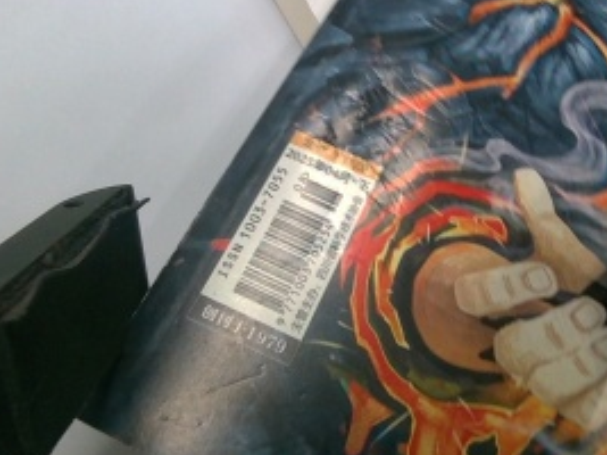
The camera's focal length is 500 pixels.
**Measure pixel 7,39 to the dark magazine at 549,112, straight line. Use cm.**
14.6 cm

**From where this photo was taken, how far away is the dark magazine at 549,112, in cm?**
11.0 cm

**Pixel 7,39 and pixel 467,449: which is further from the camera?**
pixel 7,39

**Estimate the distance between the camera and pixel 594,58. Use cm.**
12.0 cm

**what depth is pixel 373,176 at
Use cm.**
9.9 cm

**What is the distance between the camera and pixel 358,112, in cm?**
10.6 cm

**What distance is pixel 228,406 from the camera at, in cm?**
7.4 cm

**Depth estimate for pixel 235,224, please. Use cm.**
8.5 cm

